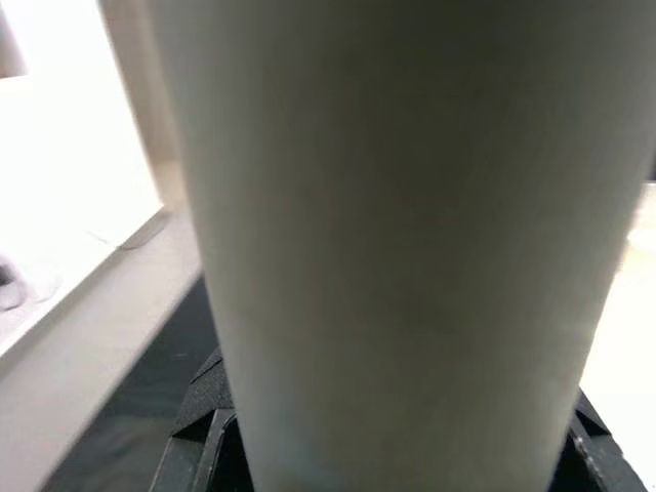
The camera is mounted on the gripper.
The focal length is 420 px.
> What's the range from the camera to the spot at x=592, y=107?
4.0cm
> How far do you reckon the spot at x=343, y=153 is from the spot at x=232, y=67?
1.4cm
> From the camera, how far is the spot at x=219, y=437?
6.2cm
> Estimate, in the real 3D scene, the distance from the spot at x=284, y=67 to the spot at x=285, y=262.
2.1cm
> Please give distance of the spot at x=219, y=437 from the spot at x=592, y=107.
6.3cm
> What's the camera's distance to the spot at x=343, y=153?
4.1cm
